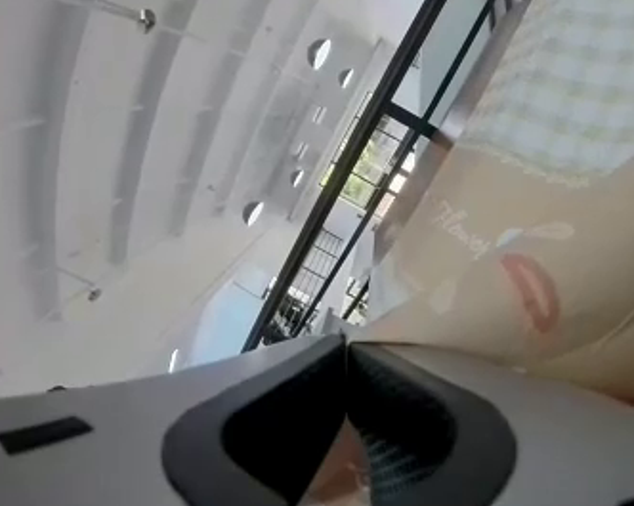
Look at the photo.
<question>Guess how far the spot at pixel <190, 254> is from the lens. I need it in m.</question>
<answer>4.34</answer>
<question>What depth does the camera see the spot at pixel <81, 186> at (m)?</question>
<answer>2.57</answer>
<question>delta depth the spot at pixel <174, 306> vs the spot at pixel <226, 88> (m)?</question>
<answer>1.69</answer>
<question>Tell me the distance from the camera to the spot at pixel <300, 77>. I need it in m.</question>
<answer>3.54</answer>
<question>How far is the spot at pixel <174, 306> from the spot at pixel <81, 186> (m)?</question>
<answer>2.65</answer>
